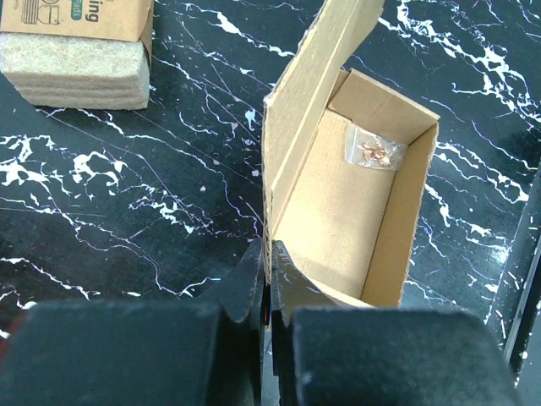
In terms of depth, which comes first from the camera: the spot at pixel (508, 66) or the spot at pixel (339, 122)?
A. the spot at pixel (508, 66)
B. the spot at pixel (339, 122)
-> B
how far away is the spot at pixel (496, 76) from the camera in this shot
A. 37 cm
B. 10 cm
C. 15 cm
D. 23 cm
-> A
Camera distance of the spot at pixel (455, 284)?
A. 6 cm
B. 31 cm
C. 10 cm
D. 18 cm
-> B
Is the spot at pixel (423, 277) less than 18 cm away from where the picture was taken?
A. No
B. Yes
-> A
i need the depth for the spot at pixel (85, 238)
A. 51 cm
B. 27 cm
-> B
Please estimate how far the spot at pixel (508, 66) lies from the spot at pixel (85, 238).
A. 47 cm
B. 25 cm
C. 14 cm
D. 88 cm
-> A
Depth to the spot at pixel (150, 280), please.
A. 27 cm
B. 55 cm
C. 239 cm
D. 115 cm
-> A
Report the point-to-point distance between the spot at pixel (496, 76) and the spot at pixel (455, 284).
A. 6 cm
B. 3 cm
C. 12 cm
D. 24 cm
-> D
